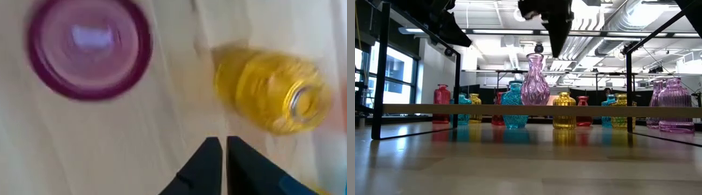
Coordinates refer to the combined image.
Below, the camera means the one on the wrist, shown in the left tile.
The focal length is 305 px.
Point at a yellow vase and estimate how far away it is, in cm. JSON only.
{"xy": [273, 90], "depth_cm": 20.6}
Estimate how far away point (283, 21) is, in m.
0.288
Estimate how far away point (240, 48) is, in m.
0.279
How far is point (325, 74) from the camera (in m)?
0.319
